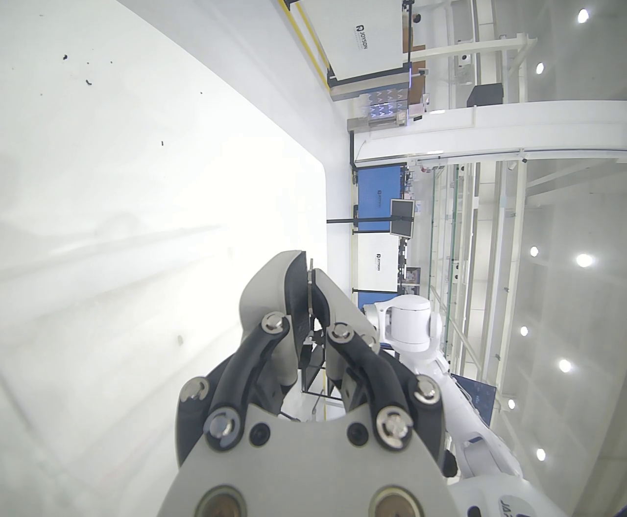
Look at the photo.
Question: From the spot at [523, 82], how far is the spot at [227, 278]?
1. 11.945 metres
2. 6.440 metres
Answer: 2.

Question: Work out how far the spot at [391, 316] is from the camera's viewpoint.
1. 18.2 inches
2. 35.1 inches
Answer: 1.

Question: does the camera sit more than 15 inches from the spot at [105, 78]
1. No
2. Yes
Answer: 1.

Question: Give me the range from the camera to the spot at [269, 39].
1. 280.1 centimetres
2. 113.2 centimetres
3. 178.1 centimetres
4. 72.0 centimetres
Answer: 3.

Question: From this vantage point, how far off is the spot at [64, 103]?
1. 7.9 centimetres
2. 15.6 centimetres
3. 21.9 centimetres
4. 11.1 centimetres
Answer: 2.

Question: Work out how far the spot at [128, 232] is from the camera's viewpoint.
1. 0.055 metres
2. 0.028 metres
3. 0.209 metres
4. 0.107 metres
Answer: 3.

